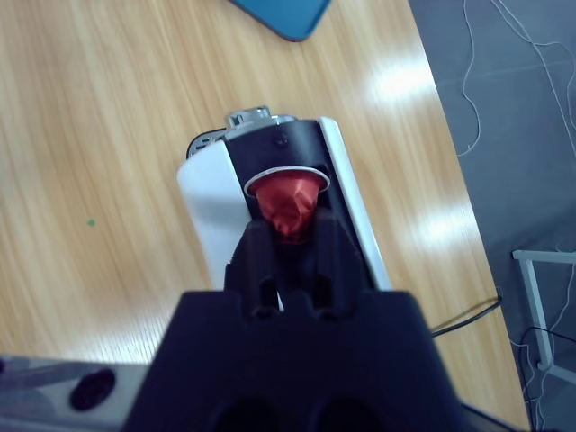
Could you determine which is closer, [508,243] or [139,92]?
[139,92]

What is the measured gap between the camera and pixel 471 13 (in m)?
1.546

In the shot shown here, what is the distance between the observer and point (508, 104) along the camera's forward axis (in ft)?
5.276

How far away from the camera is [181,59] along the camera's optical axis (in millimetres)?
321

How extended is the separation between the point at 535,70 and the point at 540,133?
0.431m

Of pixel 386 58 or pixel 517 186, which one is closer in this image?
pixel 386 58

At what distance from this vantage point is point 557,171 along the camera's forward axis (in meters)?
1.729

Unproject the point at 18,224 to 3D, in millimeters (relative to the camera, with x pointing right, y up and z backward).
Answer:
(-284, 4, -266)

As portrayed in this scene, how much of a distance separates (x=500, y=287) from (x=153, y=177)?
6.094 feet

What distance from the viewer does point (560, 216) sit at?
171.8cm

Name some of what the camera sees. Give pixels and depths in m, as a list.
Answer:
- red coffee capsule (288, 204): 0.113 m

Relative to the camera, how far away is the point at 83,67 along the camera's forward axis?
0.289 meters

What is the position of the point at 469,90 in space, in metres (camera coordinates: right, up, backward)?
(0.992, 0.788, -1.511)

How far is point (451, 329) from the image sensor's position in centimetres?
42.0

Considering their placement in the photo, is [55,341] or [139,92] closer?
[55,341]

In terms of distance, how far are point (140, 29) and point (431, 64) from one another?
158.8 cm

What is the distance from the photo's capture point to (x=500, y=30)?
1622mm

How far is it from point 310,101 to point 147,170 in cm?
22.9
